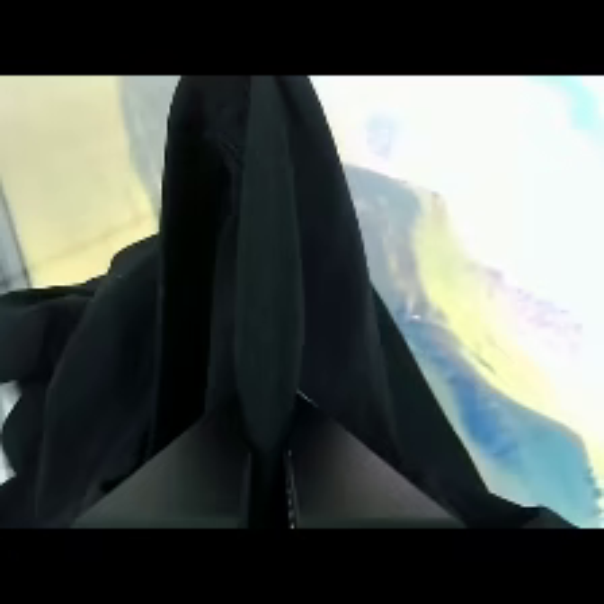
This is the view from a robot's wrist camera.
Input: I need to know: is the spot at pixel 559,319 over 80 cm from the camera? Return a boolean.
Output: False
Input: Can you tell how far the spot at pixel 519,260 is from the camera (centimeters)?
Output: 47.5 cm
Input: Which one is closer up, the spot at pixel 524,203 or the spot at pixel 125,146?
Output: The spot at pixel 524,203
